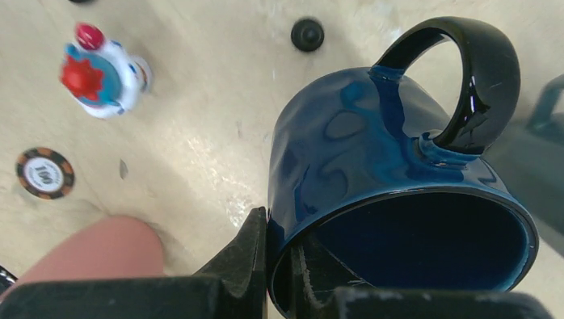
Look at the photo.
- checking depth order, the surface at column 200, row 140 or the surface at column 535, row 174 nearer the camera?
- the surface at column 535, row 174
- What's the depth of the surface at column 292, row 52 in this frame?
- around 0.232 meters
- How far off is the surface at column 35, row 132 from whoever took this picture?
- around 0.245 meters
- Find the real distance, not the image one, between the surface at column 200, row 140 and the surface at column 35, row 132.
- around 0.115 meters
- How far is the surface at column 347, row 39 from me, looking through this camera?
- around 0.231 meters
